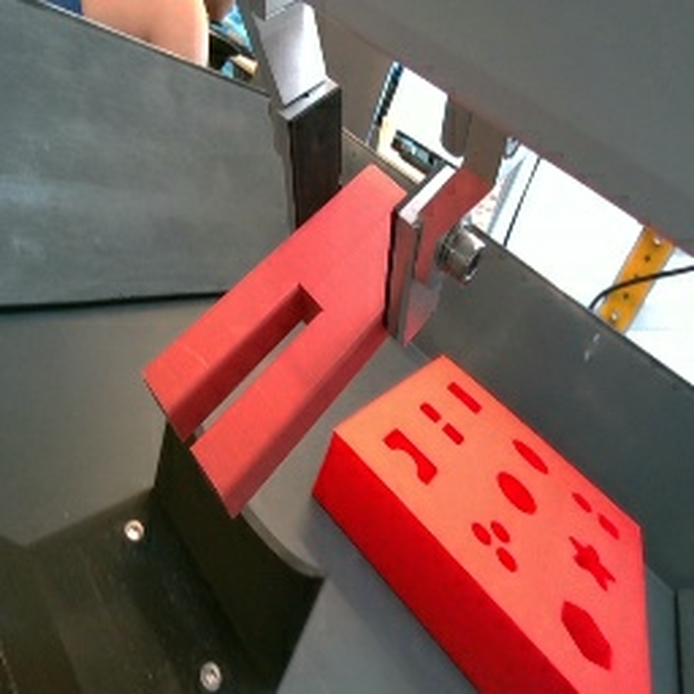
When you look at this photo, can you tell me which of the two, the surface at (166, 649) or the surface at (546, 592), is positioned farther away from the camera that took it? Answer in a sentence.
The farther one is the surface at (546, 592).
what depth is the surface at (521, 310) at
[cm] Tell me briefly.
Somewhere near 54.6cm.
Which has the larger depth value, the surface at (82, 505) or the surface at (508, 199)? Answer in a sentence.
The more distant is the surface at (508, 199).
Is the surface at (25, 199) more in the foreground than the surface at (158, 272)? True or false?
true
I want to know how far the surface at (546, 592) is from the surface at (166, 649). [cm] Tell me briefly.
About 23.8cm apart.
Straight-line distance, the surface at (82, 505) to the surface at (25, 199)? [cm] Answer in a sentence.
It's about 21.0cm.
